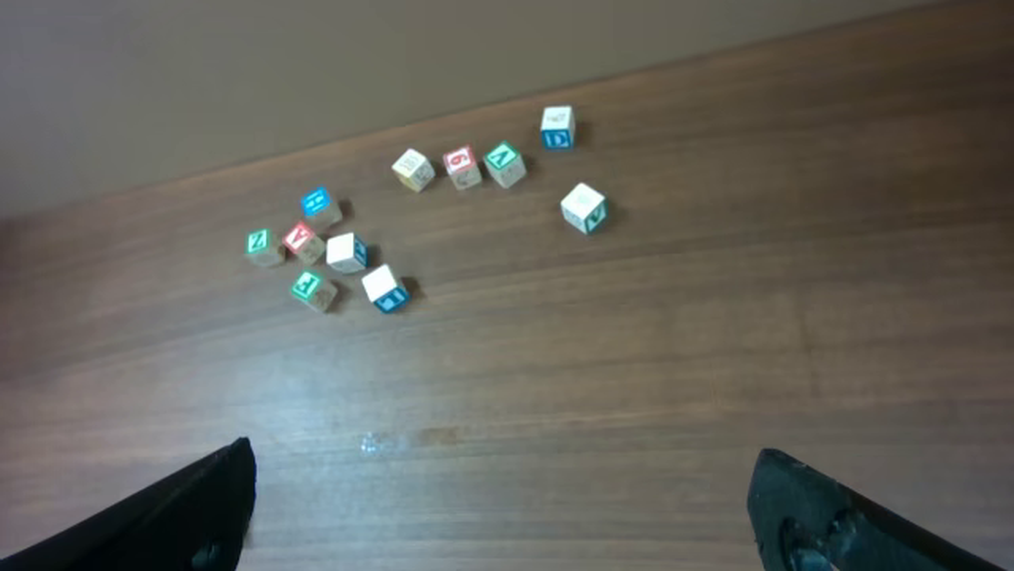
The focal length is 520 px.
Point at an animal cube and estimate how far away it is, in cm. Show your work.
Location: (504, 164)
Edge pixels: (491, 150), (519, 178)
Span in the image = sqrt((519 - 491)^2 + (178 - 150)^2) = 40 px
Physical span ≈ 4.0 cm
Distance from the camera = focal length * physical span / span in the image = 520 * 4.0 / 40 = 52.0 cm
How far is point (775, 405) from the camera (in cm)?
38.9
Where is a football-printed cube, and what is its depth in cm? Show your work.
Location: (346, 248)
Edge pixels: (346, 233), (346, 273)
Span in the image = 273 - 233 = 40 px
Physical span ≈ 4.1 cm
Distance from the camera = focal length * physical span / span in the image = 520 * 4.1 / 40 = 53.3 cm
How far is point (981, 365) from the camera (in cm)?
36.7
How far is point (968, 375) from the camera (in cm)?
36.6
